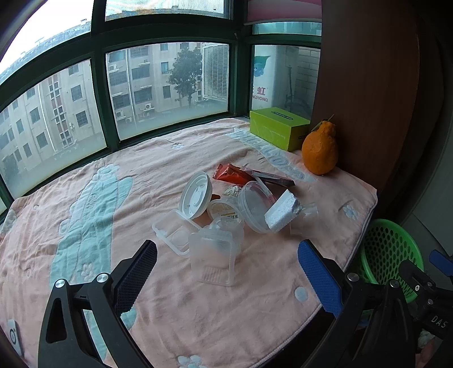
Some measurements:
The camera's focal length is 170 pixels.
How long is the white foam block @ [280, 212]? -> 6.5 centimetres
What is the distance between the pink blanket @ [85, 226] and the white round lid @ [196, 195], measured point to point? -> 27.2 centimetres
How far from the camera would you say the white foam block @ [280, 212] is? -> 26.3 centimetres
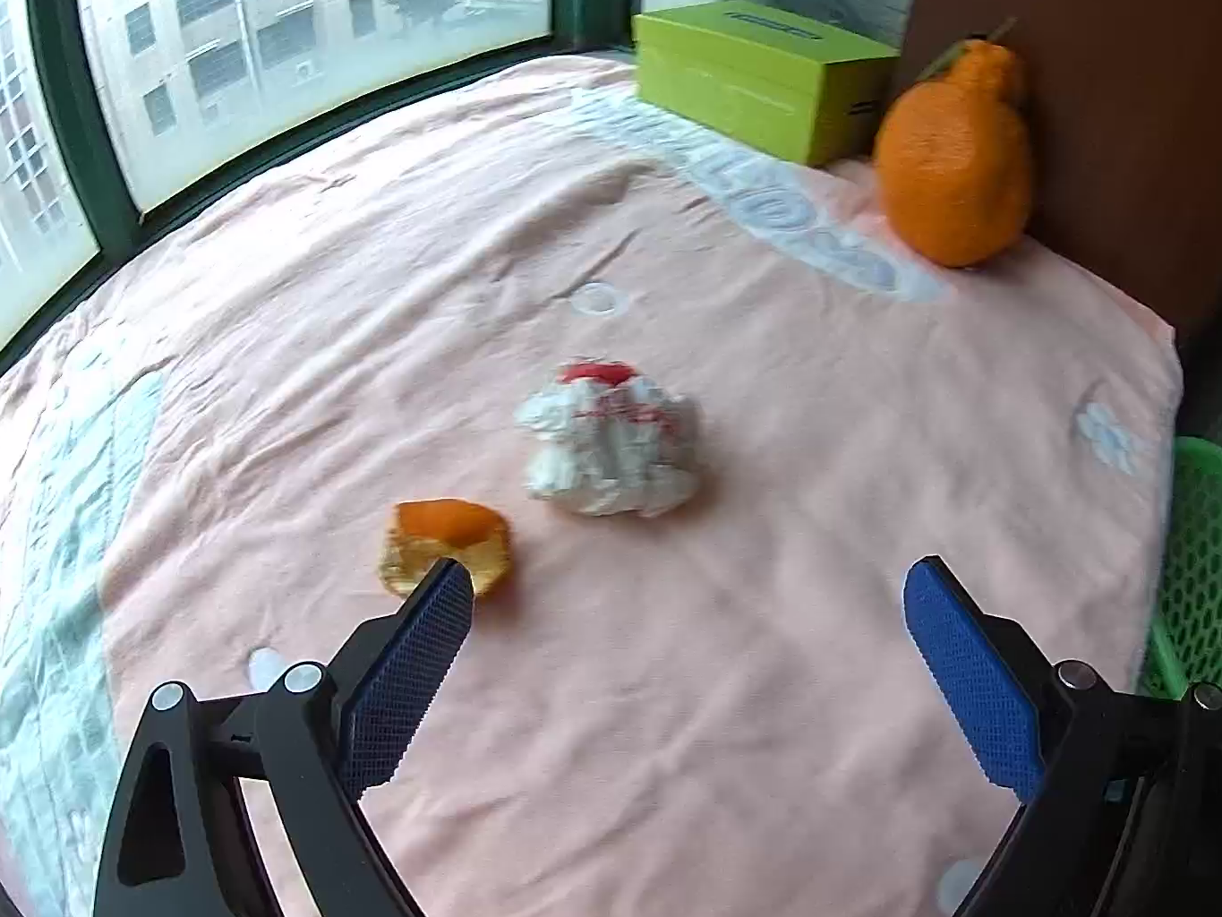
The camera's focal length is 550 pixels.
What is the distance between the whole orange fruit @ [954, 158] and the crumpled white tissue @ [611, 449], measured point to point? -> 25.2 centimetres
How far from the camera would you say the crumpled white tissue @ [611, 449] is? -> 17.4 centimetres
